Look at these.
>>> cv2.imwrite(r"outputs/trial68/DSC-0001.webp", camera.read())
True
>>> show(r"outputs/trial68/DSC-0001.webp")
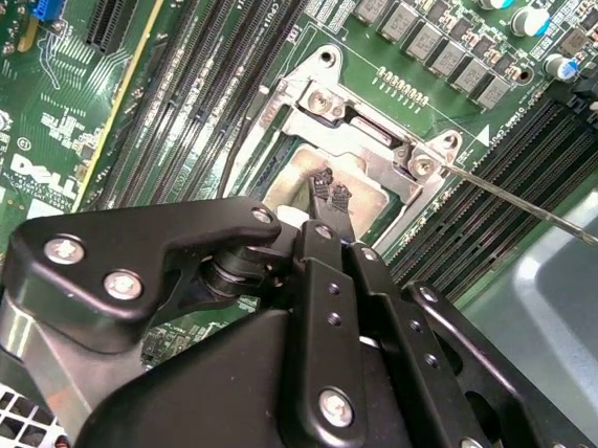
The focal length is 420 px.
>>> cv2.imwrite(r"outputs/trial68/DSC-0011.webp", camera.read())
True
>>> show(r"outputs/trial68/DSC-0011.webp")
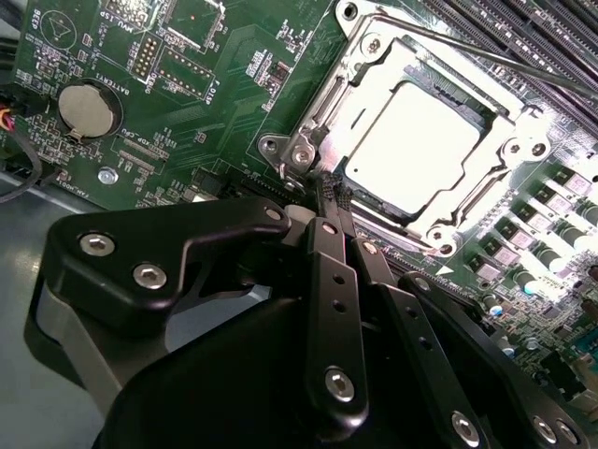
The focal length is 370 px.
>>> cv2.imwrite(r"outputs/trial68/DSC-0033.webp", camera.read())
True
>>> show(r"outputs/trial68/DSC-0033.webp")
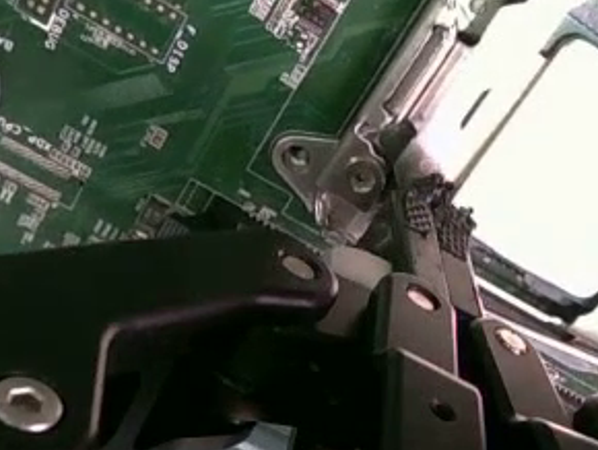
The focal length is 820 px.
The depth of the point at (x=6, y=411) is 2.8 in.
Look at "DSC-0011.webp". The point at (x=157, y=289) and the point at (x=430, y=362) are 2.3 in apart.
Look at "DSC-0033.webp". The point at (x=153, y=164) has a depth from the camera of 6.6 in.
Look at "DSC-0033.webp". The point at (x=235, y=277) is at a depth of 4.2 in.
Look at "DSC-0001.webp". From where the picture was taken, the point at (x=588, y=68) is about 5.6 in away.
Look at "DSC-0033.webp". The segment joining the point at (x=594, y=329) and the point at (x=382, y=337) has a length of 3.2 in.
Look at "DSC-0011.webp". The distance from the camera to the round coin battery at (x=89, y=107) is 5.4 in.
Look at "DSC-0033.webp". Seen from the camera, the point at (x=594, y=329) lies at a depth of 6.6 in.
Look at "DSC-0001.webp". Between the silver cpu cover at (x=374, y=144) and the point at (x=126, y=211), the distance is 3.7 in.
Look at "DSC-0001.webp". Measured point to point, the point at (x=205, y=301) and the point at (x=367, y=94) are 3.6 in apart.
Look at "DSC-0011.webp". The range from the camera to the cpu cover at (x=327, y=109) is 5.4 in.
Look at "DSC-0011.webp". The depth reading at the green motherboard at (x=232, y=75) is 5.4 in.
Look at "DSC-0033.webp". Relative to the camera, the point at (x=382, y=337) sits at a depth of 4.2 in.
